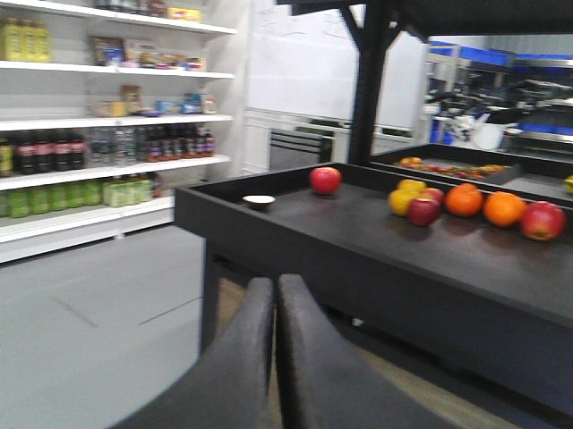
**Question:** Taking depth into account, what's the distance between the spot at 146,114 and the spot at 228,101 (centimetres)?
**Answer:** 71.8 cm.

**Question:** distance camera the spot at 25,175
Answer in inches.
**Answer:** 97.1 in.

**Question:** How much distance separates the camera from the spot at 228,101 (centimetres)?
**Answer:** 344.4 cm.

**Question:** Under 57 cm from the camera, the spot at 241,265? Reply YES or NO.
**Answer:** NO.

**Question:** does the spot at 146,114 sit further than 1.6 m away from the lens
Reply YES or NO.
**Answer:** YES.

